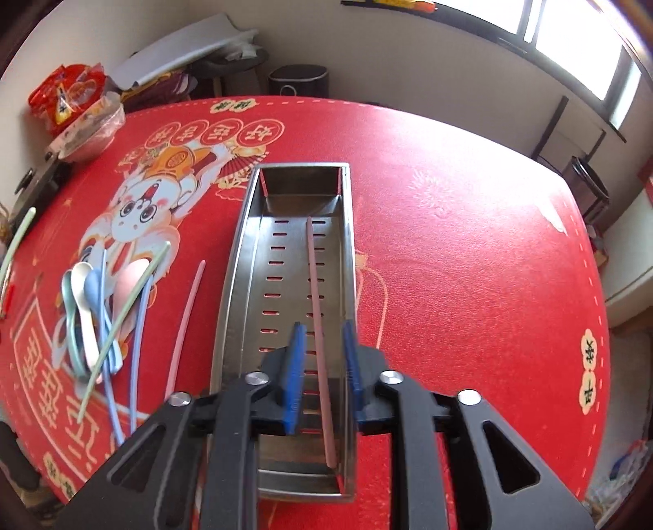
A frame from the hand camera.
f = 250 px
Kindly provide the distance between the red mat at 469,265 and the pink chopstick at 316,301. Measure in m. Roughly is fine.
0.16 m
Kindly provide the distance between point 202,256 and point 253,301. Measure in m. Roughly is fine.
0.08 m
Kindly provide the distance between point 207,354 and point 176,82. Measure in m. Roughly is fine.
0.87 m
Kindly provide the distance between point 500,204 and point 133,175. Measure in m. Roughly is fine.
0.55 m
What's the distance to the pink chopstick at 316,301 from the camera position, in m? Roughly is fine.
0.21 m
how much farther is point 133,175 compared to the red mat at 469,265
Measure in m. Roughly is fine.
0.08 m
Relative to the camera, is point 207,354 farther off than point 281,146? Write 1 for yes and 0 for no.
0
How far does point 202,256 lie from the point of view of this shot, in m? Roughly is fine.
0.23 m
